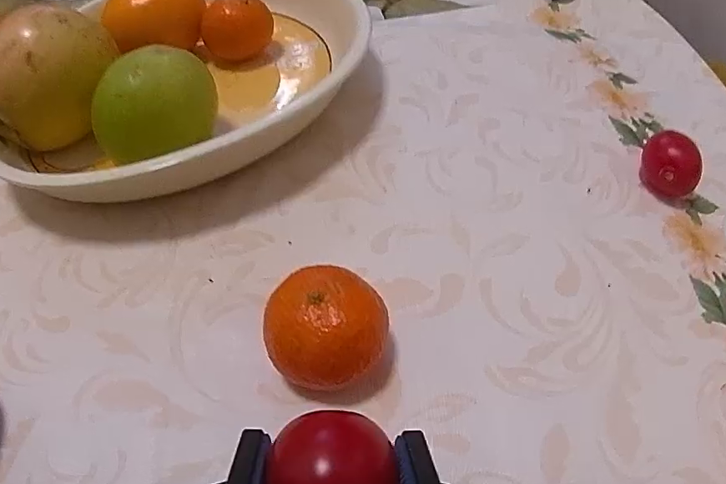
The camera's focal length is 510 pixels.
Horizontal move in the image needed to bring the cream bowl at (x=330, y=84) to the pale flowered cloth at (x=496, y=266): right.
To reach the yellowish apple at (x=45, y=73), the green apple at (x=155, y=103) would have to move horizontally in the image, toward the left.
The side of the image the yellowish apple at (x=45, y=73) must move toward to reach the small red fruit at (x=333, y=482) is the right.
